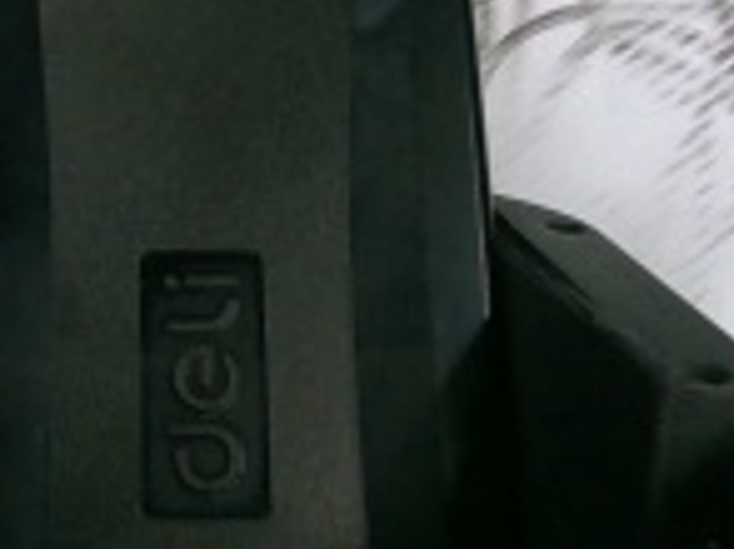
how far away is the surface at x=651, y=416 from the camera in this shot
About 0.072 m

Which sits further from the lens, the surface at x=192, y=436 or the surface at x=661, y=192?
The surface at x=661, y=192

distance camera the surface at x=456, y=491
About 0.082 m

Compare the surface at x=257, y=42 with the surface at x=701, y=27: which one is closer to the camera?
The surface at x=257, y=42

Work out how far the surface at x=257, y=42 is from the surface at x=411, y=87.
About 0.013 m

